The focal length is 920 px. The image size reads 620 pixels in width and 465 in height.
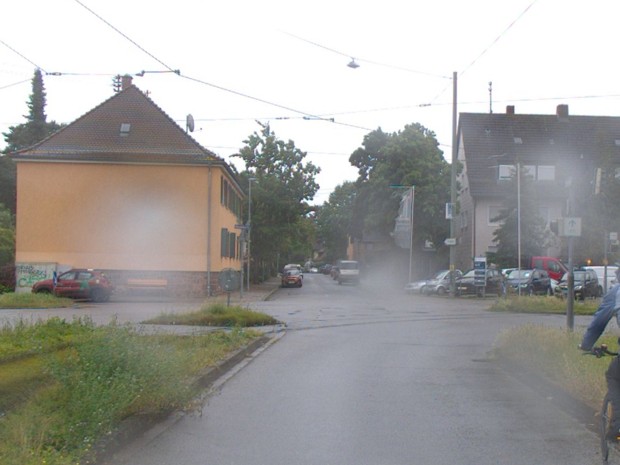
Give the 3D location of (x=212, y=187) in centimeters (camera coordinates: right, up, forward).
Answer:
(-509, 225, 4860)

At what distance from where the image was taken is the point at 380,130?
236ft

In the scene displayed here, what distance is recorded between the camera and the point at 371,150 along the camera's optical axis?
7204 centimetres

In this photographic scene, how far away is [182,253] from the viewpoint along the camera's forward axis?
48.5 m

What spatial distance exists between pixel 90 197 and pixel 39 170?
290 cm

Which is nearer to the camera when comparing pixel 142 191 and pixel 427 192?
pixel 142 191

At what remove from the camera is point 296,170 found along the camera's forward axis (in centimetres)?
7633

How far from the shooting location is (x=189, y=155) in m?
48.9

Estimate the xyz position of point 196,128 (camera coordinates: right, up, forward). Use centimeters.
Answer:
(-636, 557, 5241)

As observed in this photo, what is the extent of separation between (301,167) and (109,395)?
66298mm

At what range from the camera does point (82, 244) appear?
4843 cm

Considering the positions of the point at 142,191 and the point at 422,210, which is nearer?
the point at 142,191

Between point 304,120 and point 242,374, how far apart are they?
14691 millimetres

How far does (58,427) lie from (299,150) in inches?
2577

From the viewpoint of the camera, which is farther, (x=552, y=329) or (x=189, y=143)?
(x=189, y=143)

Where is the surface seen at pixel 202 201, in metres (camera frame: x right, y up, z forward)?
(-5.58, 1.53, 48.56)

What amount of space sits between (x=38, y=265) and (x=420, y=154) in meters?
29.3

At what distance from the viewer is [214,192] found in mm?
48599

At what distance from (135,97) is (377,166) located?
73.8 ft

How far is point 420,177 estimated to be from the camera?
6385cm

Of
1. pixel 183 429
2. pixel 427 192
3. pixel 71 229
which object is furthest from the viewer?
pixel 427 192

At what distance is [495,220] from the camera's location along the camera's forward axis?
64223 mm

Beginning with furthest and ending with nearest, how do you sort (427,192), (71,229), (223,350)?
1. (427,192)
2. (71,229)
3. (223,350)
